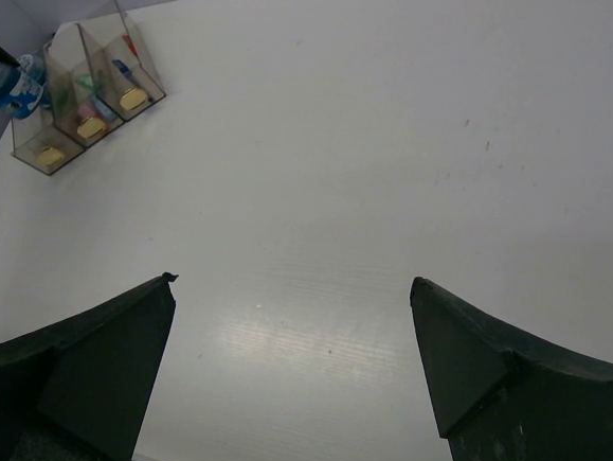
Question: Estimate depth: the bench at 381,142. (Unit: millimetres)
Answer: 477mm

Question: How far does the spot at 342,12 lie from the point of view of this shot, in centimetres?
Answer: 58.5cm

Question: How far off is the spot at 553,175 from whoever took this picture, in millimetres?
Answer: 397mm

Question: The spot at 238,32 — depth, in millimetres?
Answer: 647mm

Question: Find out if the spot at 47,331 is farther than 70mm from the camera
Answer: yep

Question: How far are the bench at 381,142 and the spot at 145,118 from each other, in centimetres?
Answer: 37.9cm

